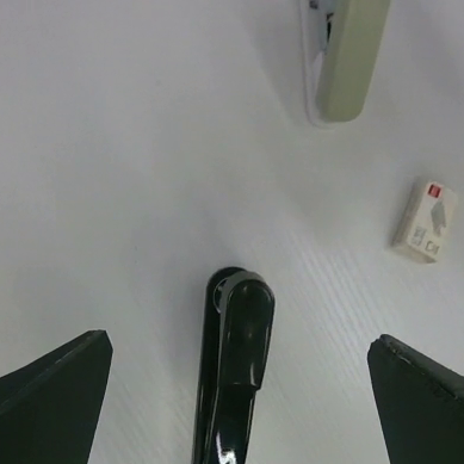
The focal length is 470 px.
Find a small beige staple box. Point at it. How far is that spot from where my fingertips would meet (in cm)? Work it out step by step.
Where the fingertips would meet: at (236, 347), depth ≈ 14.9 cm
Small beige staple box: at (422, 233), depth ≈ 33.1 cm
Ahead = object depth - fingertip depth = 33.1 - 14.9 = 18.2 cm
Right of the fingertips ≈ 13.4 cm
Down from the fingertips ≈ -5.8 cm
Total distance = √(ahead² + right² + down²) = √(18.2² + 13.4² + (-5.8)²) = 23.3 cm
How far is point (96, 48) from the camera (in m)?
0.313
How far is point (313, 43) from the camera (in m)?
0.340
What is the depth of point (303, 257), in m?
0.334
